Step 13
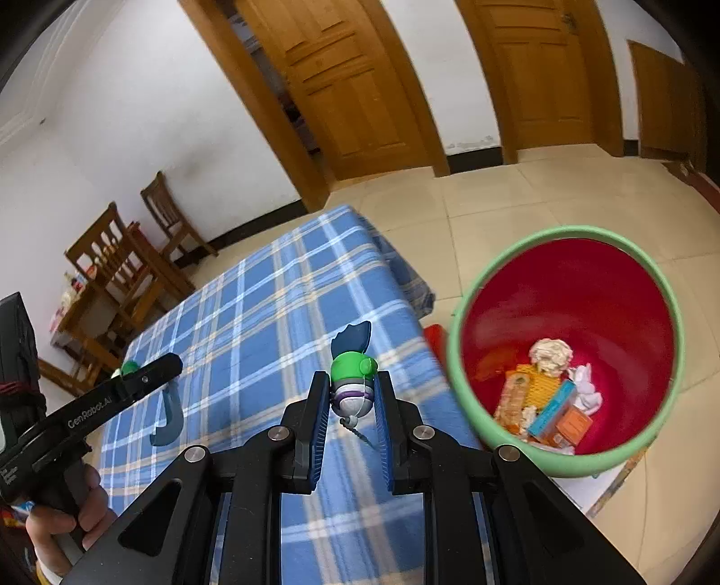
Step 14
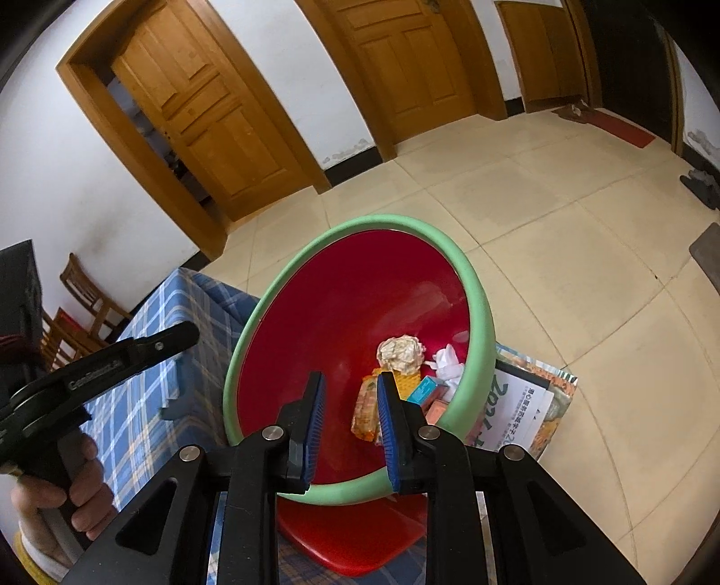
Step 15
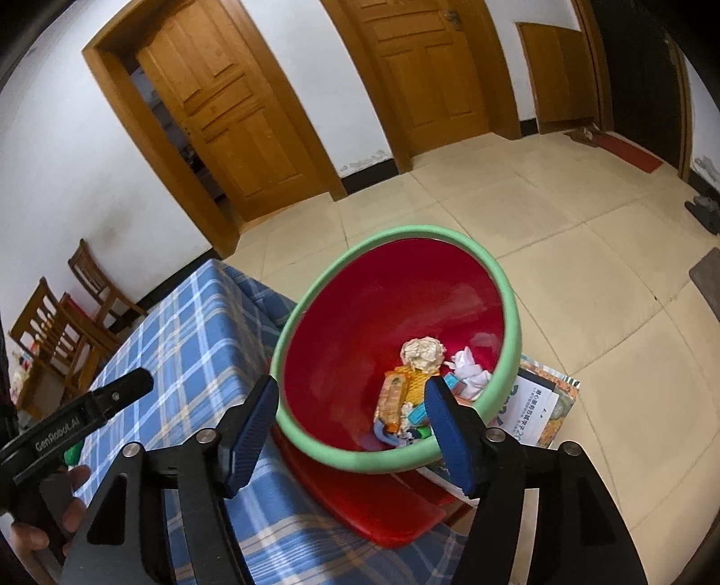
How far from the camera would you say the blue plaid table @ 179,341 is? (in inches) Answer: 12.4 inches
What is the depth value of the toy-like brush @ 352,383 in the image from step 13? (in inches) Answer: 4.5 inches
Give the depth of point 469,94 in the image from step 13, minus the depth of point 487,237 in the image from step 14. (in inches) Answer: 7.7 inches
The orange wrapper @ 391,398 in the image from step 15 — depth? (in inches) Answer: 16.0 inches
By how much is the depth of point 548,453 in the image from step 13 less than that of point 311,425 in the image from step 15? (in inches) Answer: 5.5 inches
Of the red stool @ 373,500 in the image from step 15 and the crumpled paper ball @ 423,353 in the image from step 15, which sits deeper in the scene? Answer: The crumpled paper ball
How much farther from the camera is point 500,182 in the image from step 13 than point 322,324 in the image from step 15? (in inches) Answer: 34.9 inches
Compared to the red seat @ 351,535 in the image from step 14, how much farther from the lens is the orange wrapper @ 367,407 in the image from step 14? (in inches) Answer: 7.7 inches
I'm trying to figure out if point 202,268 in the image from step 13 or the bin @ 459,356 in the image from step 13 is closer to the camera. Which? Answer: The bin @ 459,356 in the image from step 13
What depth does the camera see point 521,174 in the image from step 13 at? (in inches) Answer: 47.7 inches
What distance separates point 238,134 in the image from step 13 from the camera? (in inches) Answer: 56.1 inches
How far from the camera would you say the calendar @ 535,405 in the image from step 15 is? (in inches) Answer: 13.2 inches
